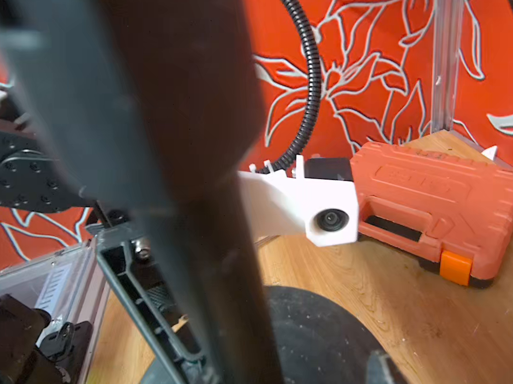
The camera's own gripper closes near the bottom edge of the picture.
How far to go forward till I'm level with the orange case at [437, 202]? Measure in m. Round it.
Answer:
It's 0.34 m.
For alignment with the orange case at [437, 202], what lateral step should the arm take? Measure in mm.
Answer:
191 mm right or so.
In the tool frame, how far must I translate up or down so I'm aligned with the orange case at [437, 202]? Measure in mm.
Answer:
Move 132 mm down.
